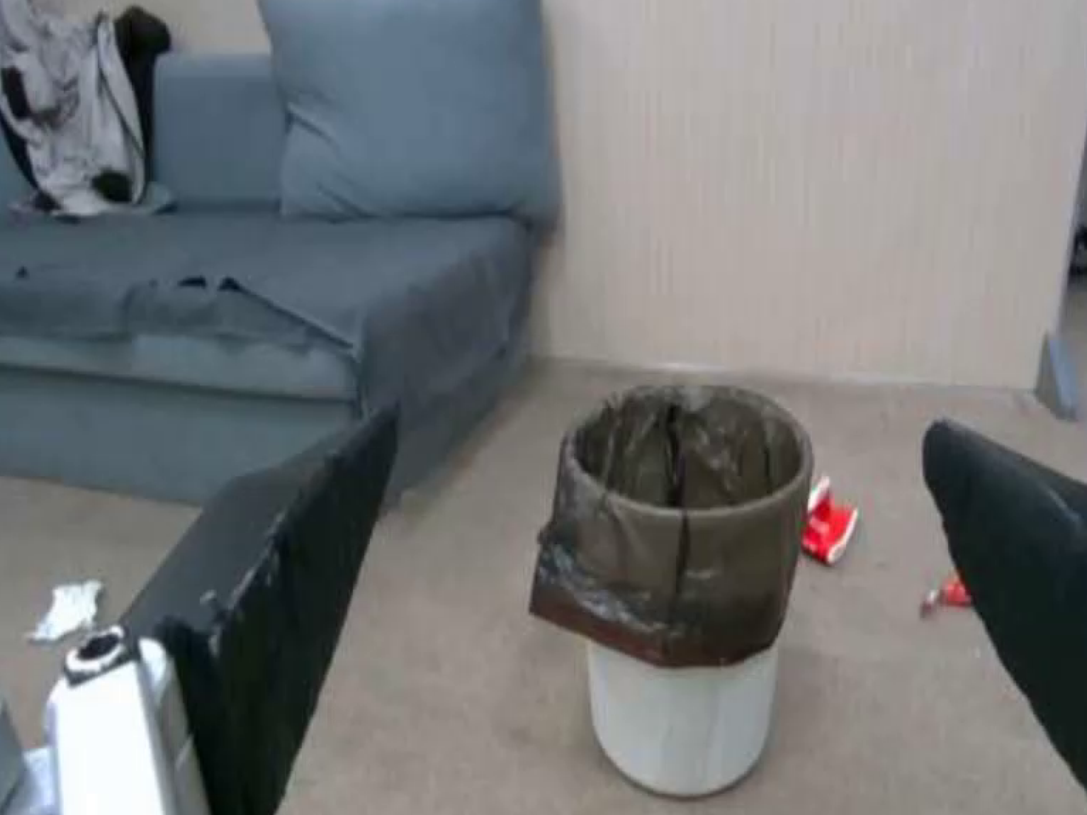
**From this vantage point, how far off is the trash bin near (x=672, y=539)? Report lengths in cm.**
~58.0 centimeters

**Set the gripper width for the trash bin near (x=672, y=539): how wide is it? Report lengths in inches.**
~9.3 inches

